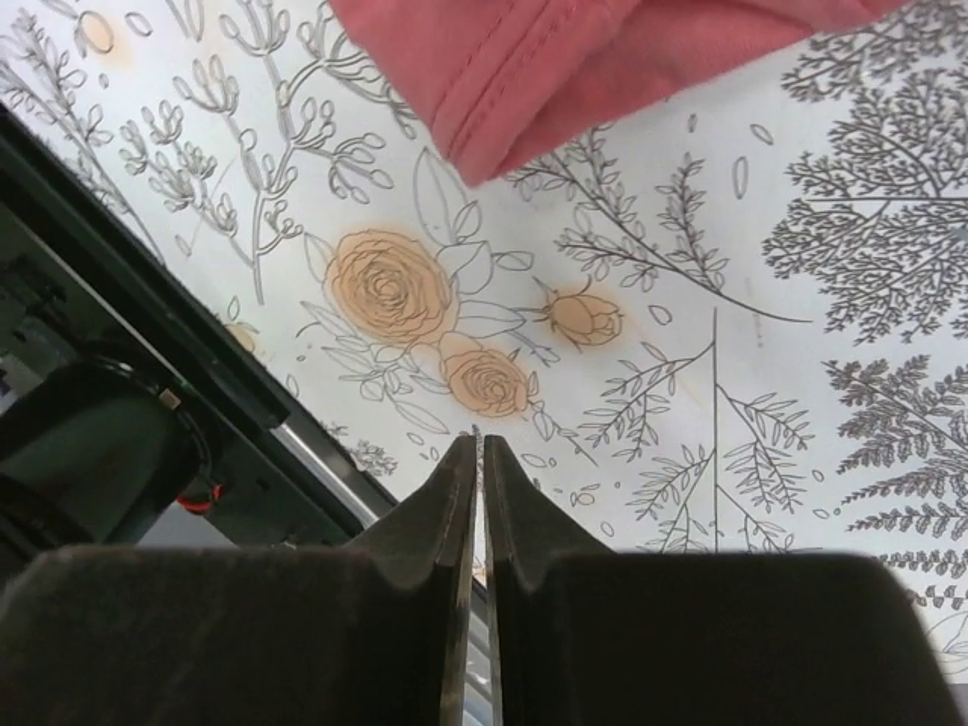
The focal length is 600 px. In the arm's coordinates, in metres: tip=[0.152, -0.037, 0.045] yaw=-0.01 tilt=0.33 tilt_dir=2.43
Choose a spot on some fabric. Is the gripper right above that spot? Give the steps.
Fabric: pixel (505, 79)
Going straight down, the gripper lands at: (511, 360)
Error right in the image: about -0.001 m
Error up in the image: about 0.080 m
Image right, in the arm's axes = (cos(yaw), sin(yaw)) = (cos(-0.01), sin(-0.01)) = (1.000, -0.010)
Image up, in the arm's axes = (-sin(yaw), cos(yaw)) = (0.010, 1.000)
Move = error right * image right + error up * image up = -0.001 * (1.000, -0.010) + 0.080 * (0.010, 1.000) = (0.000, 0.080) m
New position = tip + move = (0.152, -0.037) + (0.000, 0.080) = (0.152, 0.043) m
Distance to move = sqrt(0.000^2 + 0.080^2) = 0.080 m
Lined up (within 0.02 m)? 0.080 >= 0.02, so no
